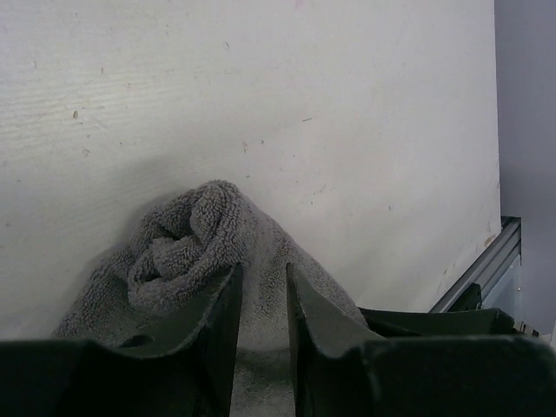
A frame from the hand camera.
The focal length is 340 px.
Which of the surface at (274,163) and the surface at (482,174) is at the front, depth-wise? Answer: The surface at (274,163)
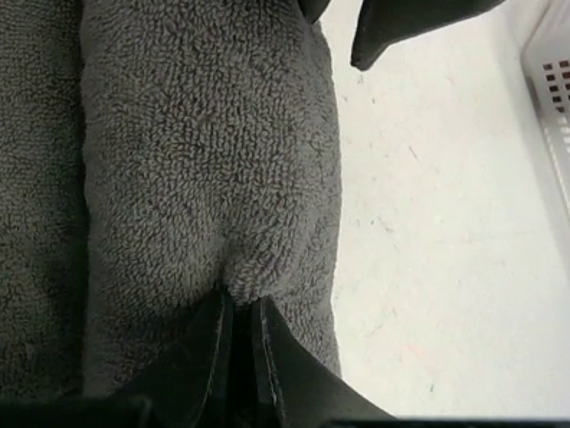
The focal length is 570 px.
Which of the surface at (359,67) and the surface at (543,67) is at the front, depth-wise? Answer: The surface at (359,67)
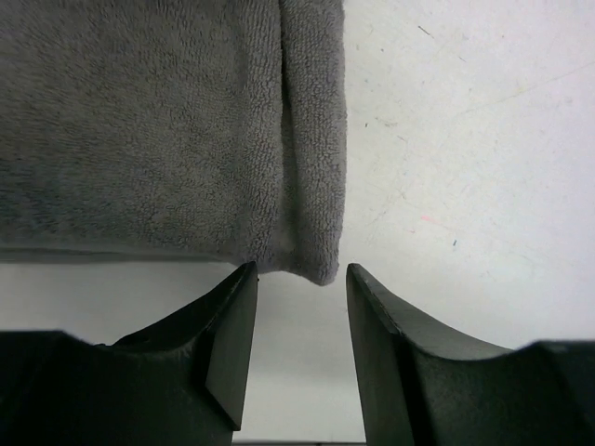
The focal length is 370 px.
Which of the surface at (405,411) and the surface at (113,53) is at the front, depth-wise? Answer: The surface at (405,411)
